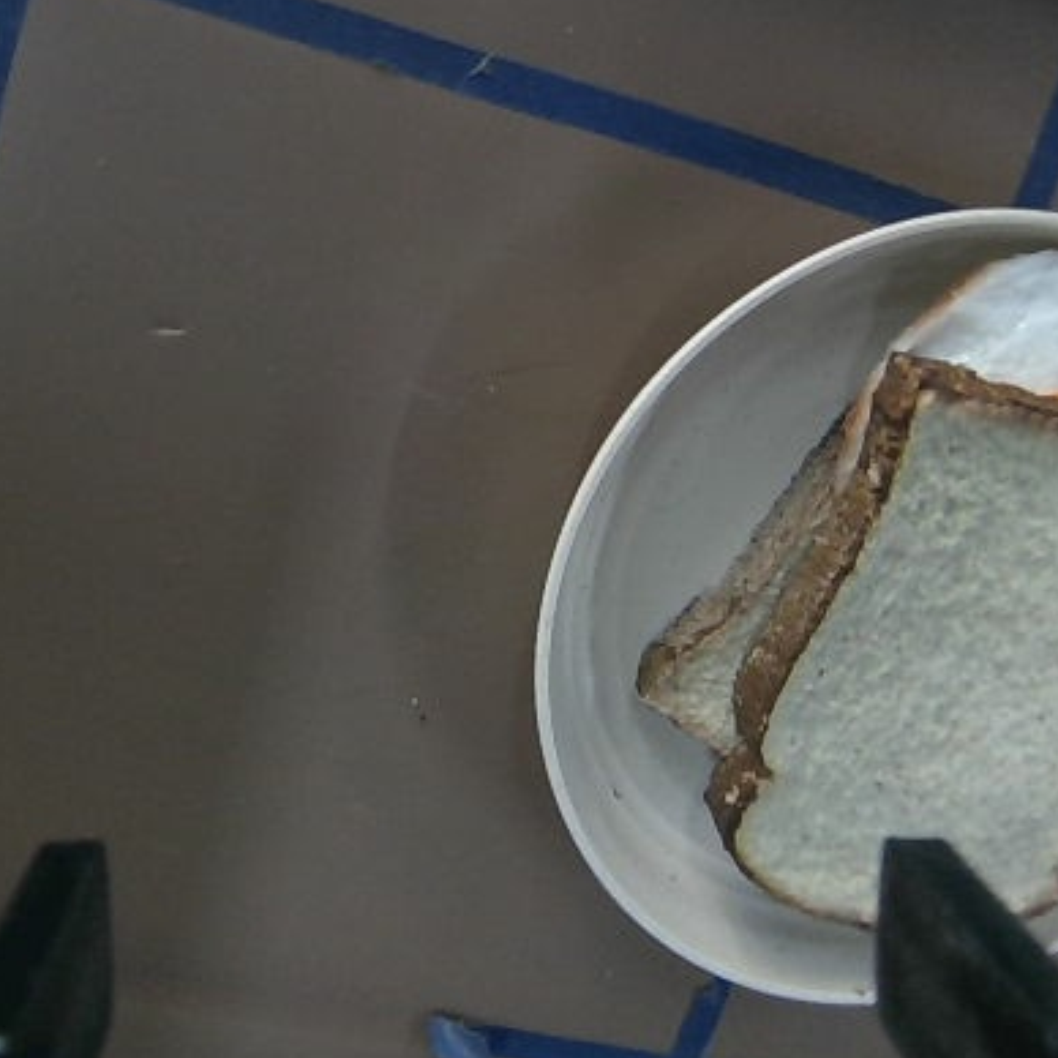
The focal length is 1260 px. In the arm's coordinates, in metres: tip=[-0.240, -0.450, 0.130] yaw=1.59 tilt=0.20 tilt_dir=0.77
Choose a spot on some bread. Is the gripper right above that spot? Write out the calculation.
Bread: pixel (1010, 625)
Spot straight below the gripper: (350, 513)
Offset right in the picture ≈ 0.143 m
Offset up in the picture ≈ -0.022 m
Picture right, in the arm's axes = (cos(yaw), sin(yaw)) = (cos(1.59), sin(1.59)) = (-0.019, 1.000)
Picture up, in the arm's axes = (-sin(yaw), cos(yaw)) = (-1.000, -0.019)
Move = offset right × picture right + offset up × picture up = 0.143 × (-0.019, 1.000) + (-0.022) × (-1.000, -0.019) = (0.019, 0.143) m
New position = tip + move = (-0.240, -0.450) + (0.019, 0.143) = (-0.221, -0.307) m
Distance to move = √(0.019² + 0.143²) = 0.144 m
Lined up (within 0.02 m)? 0.144 ≥ 0.02, so no
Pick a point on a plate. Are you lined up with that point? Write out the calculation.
Plate: pixel (693, 462)
Spot straight below the gripper: (350, 513)
Offset right in the picture ≈ 0.082 m
Offset up in the picture ≈ 0.008 m
Picture right, in the arm's axes = (cos(yaw), sin(yaw)) = (cos(1.59), sin(1.59)) = (-0.019, 1.000)
Picture up, in the arm's axes = (-sin(yaw), cos(yaw)) = (-1.000, -0.019)
Move = offset right × picture right + offset up × picture up = 0.082 × (-0.019, 1.000) + 0.008 × (-1.000, -0.019) = (-0.010, 0.082) m
New position = tip + move = (-0.240, -0.450) + (-0.010, 0.082) = (-0.250, -0.368) m
Distance to move = √((-0.010)² + 0.082²) = 0.083 m
Lined up (within 0.02 m)? 0.083 ≥ 0.02, so no
